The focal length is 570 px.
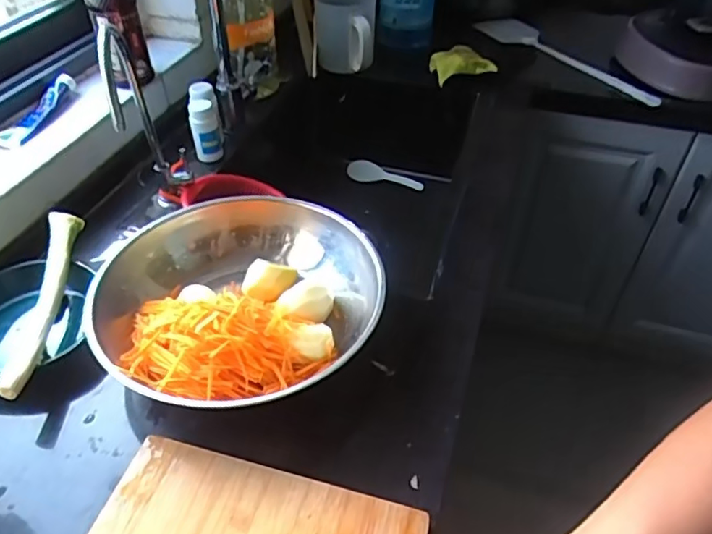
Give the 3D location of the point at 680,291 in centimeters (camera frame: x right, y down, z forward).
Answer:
(76.0, 5.9, 133.7)

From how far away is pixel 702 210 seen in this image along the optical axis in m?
1.204

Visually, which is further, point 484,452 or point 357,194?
point 484,452

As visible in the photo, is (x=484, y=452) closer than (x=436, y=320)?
No

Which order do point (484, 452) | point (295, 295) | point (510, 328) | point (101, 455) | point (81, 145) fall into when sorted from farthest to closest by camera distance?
point (484, 452), point (510, 328), point (81, 145), point (295, 295), point (101, 455)

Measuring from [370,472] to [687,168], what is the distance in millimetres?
971

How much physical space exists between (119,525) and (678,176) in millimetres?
1180

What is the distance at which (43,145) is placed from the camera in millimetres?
794

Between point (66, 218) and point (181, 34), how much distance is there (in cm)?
51.6

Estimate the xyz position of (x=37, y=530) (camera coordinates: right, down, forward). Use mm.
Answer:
(-278, 230, 492)

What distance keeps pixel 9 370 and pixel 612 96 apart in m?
1.178

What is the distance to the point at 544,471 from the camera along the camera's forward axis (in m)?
1.642

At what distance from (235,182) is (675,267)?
39.79 inches

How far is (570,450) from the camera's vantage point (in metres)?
1.608

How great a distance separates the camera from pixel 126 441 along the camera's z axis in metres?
0.554

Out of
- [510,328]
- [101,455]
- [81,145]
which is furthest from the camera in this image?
[510,328]

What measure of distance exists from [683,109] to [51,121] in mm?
1163

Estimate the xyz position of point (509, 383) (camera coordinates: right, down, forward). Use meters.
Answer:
(0.416, 0.318, 1.547)

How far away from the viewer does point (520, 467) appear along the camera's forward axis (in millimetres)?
1651

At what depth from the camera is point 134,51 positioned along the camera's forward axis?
90.2 centimetres

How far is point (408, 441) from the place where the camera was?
56.5 centimetres

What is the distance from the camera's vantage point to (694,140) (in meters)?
1.138
